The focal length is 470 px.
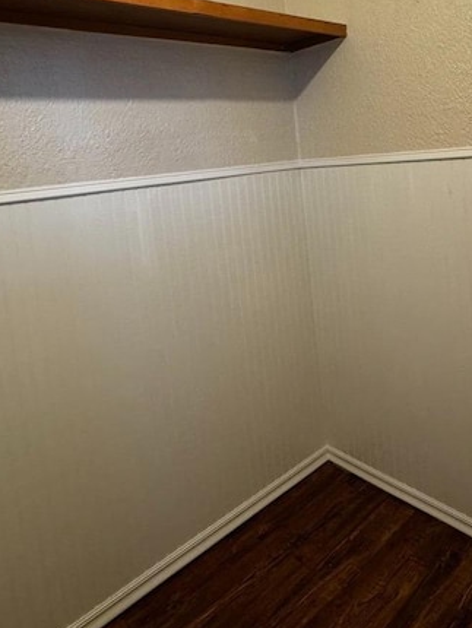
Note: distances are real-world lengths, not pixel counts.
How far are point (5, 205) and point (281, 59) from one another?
121 centimetres

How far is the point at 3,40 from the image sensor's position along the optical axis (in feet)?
4.10

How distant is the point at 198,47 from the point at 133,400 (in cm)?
126

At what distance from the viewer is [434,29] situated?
1321 mm

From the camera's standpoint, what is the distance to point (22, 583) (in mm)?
1652

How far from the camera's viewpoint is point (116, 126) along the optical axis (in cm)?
149

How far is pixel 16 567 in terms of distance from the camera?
1.63m

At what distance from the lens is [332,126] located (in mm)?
1767

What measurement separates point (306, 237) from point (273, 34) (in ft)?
2.85

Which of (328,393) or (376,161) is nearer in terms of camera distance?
(376,161)

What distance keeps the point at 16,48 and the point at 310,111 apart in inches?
43.3

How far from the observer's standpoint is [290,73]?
6.03 feet

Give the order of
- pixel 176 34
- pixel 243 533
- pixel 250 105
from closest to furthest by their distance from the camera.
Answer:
1. pixel 176 34
2. pixel 250 105
3. pixel 243 533

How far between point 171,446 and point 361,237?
1.03 meters

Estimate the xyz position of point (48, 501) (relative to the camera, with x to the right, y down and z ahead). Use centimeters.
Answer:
(-53, 50, 164)

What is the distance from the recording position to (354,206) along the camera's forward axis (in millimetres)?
1807

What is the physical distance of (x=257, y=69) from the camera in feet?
5.72

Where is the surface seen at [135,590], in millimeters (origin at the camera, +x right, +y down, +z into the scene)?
(-306, 849, 1885)

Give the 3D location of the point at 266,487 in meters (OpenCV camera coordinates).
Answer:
(0.15, 0.66, 2.18)

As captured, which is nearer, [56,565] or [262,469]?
[56,565]

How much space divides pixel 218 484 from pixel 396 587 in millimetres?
689

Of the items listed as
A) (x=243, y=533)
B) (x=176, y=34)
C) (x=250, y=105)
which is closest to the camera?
(x=176, y=34)

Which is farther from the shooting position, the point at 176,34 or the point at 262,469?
the point at 262,469
